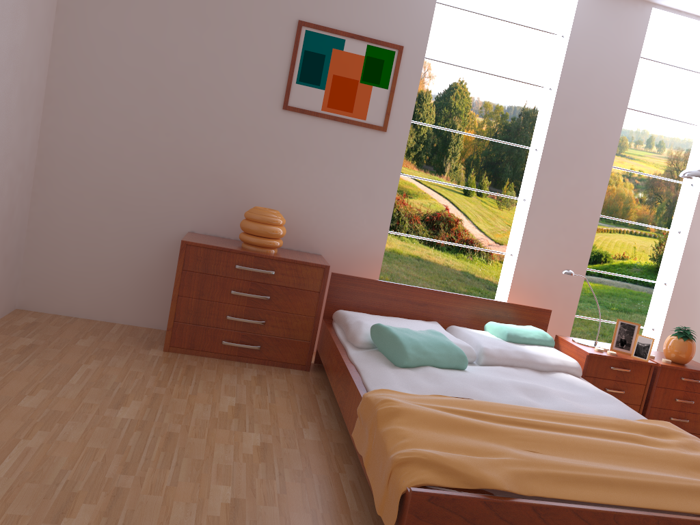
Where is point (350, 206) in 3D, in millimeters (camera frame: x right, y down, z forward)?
(2, -345, 3757)

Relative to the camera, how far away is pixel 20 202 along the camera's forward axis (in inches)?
130

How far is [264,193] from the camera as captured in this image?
3.66 metres

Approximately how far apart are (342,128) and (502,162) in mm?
2799

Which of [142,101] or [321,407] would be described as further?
[142,101]

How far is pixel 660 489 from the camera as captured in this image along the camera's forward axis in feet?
6.38

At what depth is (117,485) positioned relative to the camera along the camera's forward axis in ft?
6.36

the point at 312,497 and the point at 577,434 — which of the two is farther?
the point at 577,434

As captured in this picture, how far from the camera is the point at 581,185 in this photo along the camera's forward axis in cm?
399

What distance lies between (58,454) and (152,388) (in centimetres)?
73

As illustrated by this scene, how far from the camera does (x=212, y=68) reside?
3497 millimetres

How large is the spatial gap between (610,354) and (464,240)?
2753 mm

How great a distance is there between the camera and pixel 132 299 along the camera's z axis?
3.63 metres

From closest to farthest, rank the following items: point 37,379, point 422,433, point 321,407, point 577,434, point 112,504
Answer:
point 112,504 → point 422,433 → point 577,434 → point 37,379 → point 321,407

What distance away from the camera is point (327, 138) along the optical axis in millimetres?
3670

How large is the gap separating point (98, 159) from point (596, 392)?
2.97m

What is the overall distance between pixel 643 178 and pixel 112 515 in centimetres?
567

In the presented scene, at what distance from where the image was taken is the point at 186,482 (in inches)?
80.0

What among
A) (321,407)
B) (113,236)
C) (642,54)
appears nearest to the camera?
(321,407)

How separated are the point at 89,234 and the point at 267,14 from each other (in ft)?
5.38

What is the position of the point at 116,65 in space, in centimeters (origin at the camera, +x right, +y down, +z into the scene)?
(-131, -111, 341)

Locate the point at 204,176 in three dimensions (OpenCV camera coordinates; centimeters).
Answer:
(-86, -51, 358)
